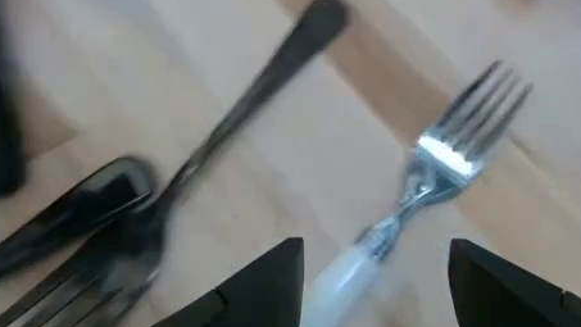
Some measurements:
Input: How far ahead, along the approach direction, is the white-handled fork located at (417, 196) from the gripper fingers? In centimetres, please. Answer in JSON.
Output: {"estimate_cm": 4.4}
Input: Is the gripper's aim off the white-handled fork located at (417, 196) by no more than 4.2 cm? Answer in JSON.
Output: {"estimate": true}
